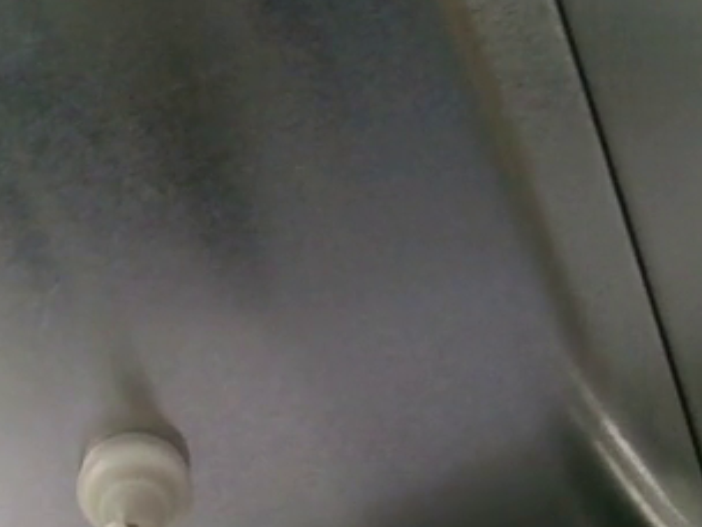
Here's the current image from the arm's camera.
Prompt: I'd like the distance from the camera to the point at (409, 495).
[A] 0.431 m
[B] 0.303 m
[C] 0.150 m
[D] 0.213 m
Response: C

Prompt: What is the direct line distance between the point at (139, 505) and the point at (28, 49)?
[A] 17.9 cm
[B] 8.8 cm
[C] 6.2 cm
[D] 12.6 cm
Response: C

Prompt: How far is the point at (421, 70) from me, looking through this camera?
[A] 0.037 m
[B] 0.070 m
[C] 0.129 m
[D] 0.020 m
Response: C

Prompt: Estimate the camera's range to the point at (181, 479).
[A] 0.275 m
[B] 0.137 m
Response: B

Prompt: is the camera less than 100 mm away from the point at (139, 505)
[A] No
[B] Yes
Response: A

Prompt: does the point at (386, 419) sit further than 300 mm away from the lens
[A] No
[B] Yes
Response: A

